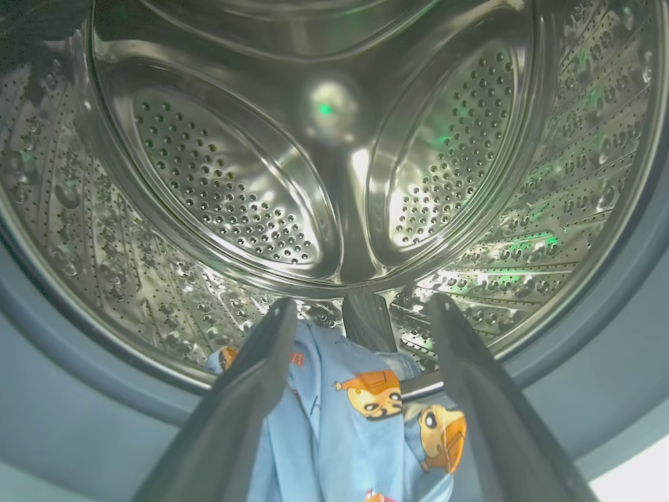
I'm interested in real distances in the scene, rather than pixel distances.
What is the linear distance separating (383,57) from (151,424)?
339mm

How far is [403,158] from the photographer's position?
37.4 cm

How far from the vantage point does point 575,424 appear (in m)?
0.16

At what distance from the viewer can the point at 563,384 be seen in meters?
0.17

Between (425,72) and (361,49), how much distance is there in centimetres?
6.8

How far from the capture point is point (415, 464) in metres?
0.18

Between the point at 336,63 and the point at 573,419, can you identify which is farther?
the point at 336,63

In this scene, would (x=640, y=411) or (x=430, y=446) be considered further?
(x=430, y=446)

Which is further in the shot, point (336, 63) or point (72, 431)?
point (336, 63)

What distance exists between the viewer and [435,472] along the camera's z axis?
0.557ft

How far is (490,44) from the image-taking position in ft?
0.97

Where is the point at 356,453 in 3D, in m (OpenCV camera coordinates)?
(0.011, 0.105, 0.178)

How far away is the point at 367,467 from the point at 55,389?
14.2 cm

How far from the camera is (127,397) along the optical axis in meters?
0.18

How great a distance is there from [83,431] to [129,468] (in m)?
0.03

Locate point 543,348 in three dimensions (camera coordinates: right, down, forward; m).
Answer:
(0.125, 0.059, 0.195)

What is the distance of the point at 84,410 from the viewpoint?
153 mm
